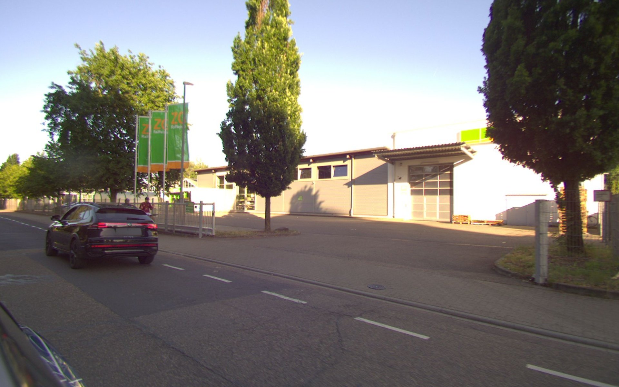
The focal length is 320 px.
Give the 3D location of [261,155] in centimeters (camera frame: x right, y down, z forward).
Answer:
(-208, -172, 1567)

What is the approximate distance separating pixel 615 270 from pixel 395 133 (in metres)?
25.3

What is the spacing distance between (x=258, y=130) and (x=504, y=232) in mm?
13721

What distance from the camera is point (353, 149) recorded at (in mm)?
32630

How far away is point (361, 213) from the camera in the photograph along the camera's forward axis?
107 feet

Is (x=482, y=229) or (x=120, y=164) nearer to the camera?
(x=482, y=229)

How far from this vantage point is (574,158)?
326 inches

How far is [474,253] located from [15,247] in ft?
46.2

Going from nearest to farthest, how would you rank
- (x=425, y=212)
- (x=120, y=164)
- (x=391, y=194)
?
(x=120, y=164) < (x=425, y=212) < (x=391, y=194)

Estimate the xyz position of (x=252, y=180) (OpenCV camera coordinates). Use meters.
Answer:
(-2.94, -0.67, 18.23)

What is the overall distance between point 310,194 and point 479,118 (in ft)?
61.0

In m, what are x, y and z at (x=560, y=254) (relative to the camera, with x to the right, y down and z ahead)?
(6.65, 1.56, 8.37)

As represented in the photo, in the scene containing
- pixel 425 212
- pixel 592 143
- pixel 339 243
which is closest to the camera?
pixel 592 143

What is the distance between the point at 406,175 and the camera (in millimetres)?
29583

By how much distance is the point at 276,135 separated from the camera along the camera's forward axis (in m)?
15.8

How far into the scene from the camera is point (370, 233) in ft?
55.6

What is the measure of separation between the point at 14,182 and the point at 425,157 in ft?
165

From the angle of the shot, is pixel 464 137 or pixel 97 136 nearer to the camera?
pixel 97 136

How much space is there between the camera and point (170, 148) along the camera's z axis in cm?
1802

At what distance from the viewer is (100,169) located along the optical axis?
2167 cm

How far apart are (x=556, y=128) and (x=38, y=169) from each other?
46.9m

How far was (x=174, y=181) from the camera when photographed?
1005 inches

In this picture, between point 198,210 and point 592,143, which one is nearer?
point 592,143
